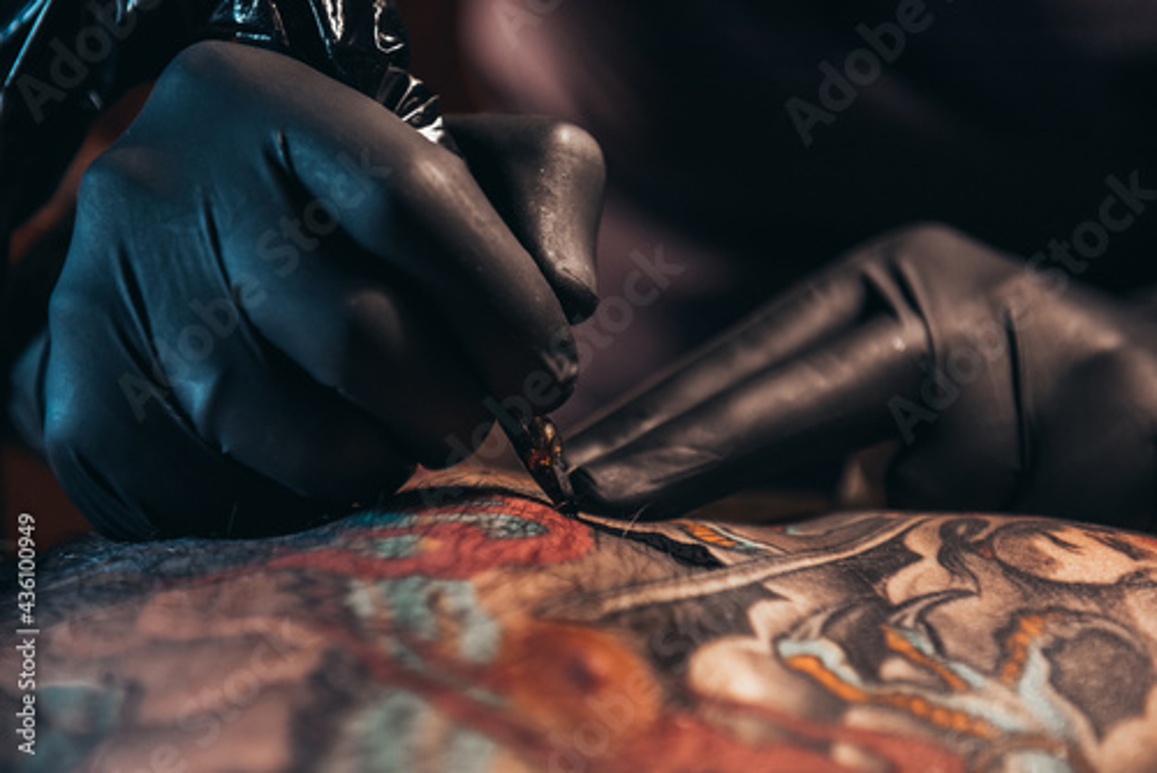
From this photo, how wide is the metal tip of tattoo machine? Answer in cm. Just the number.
0.8

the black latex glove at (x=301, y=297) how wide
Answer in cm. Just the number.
8.7

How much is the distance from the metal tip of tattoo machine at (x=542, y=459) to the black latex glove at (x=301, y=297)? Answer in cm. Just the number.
5.6

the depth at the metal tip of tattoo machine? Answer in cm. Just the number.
23.7

